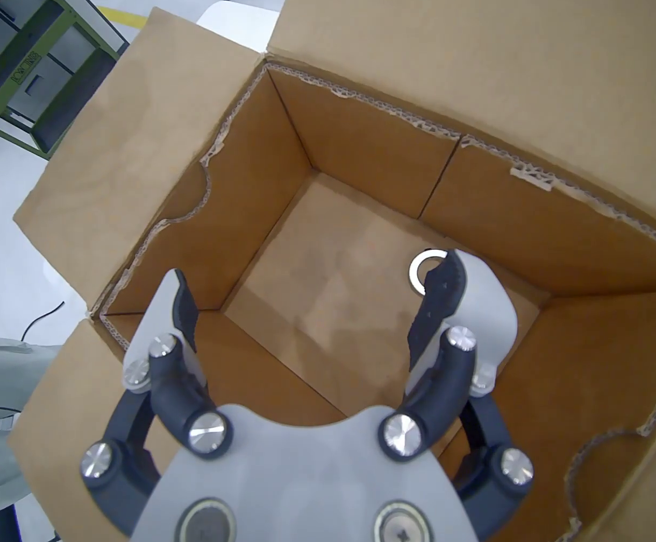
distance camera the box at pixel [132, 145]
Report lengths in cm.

about 17.7 cm

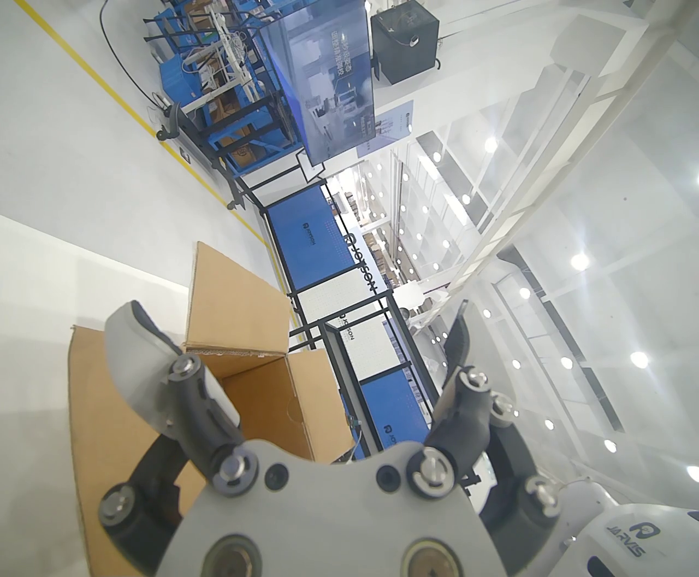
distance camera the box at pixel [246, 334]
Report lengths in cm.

about 37.7 cm

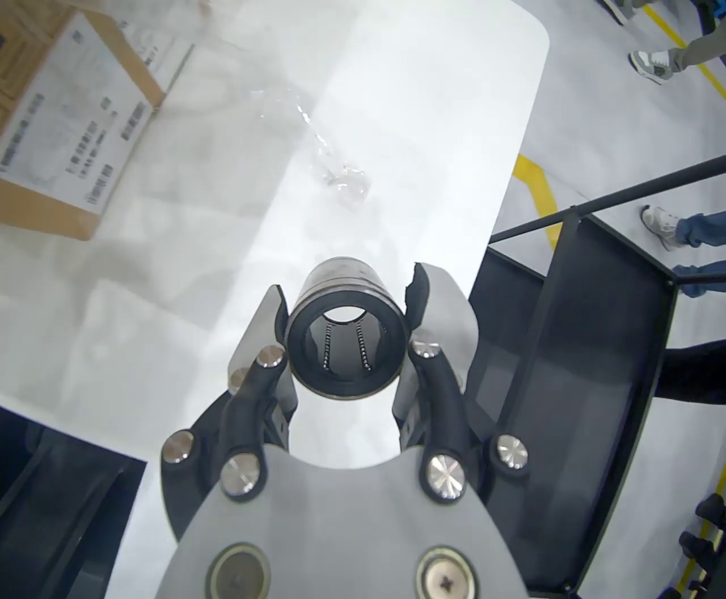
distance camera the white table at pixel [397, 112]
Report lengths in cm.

about 26.1 cm

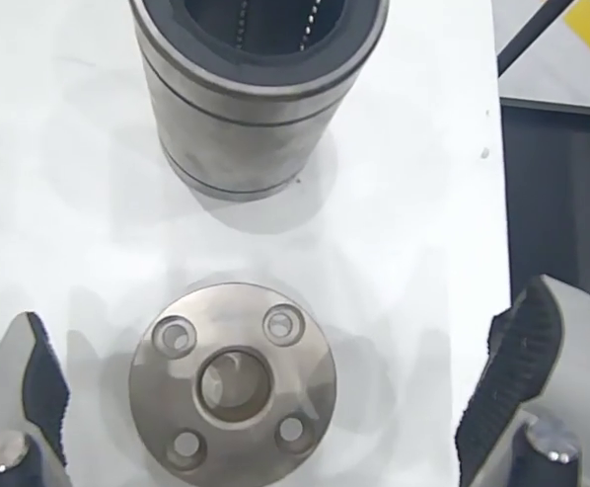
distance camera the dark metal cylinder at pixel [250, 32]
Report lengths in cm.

about 13.7 cm

